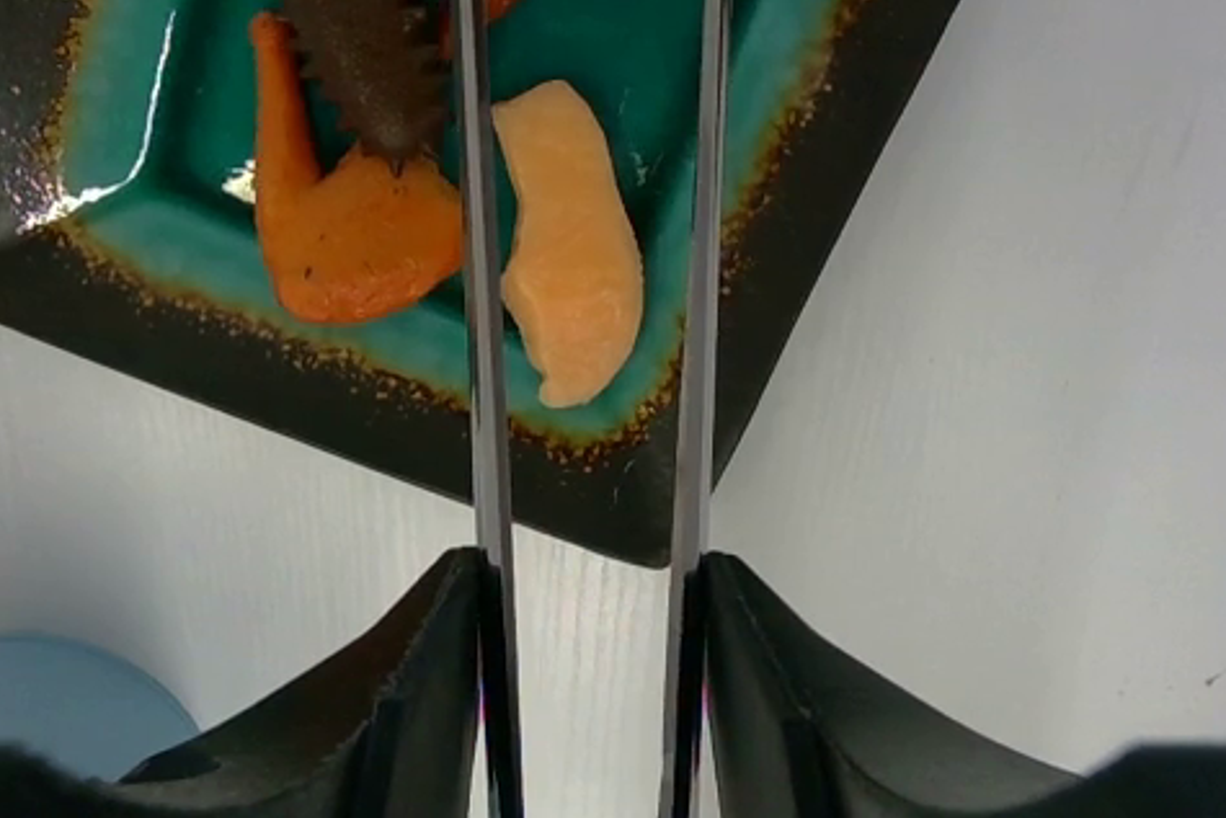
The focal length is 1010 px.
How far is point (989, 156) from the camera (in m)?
0.26
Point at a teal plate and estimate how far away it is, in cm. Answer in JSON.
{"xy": [86, 223], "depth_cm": 24.8}
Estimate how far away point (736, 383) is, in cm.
25.8
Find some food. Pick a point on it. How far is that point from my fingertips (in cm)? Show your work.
Where the fingertips would meet: at (591, 573), depth ~ 14.9 cm
Food: at (574, 282), depth ~ 24.8 cm
Forward = object depth - fingertip depth = 24.8 - 14.9 = 9.9 cm
Right of the fingertips ~ -0.6 cm
Down from the fingertips ~ -5.8 cm
Distance = sqrt(forward**2 + right**2 + down**2) = sqrt(9.9**2 + (-0.6)**2 + (-5.8)**2) = 11.5 cm
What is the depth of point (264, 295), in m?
0.26
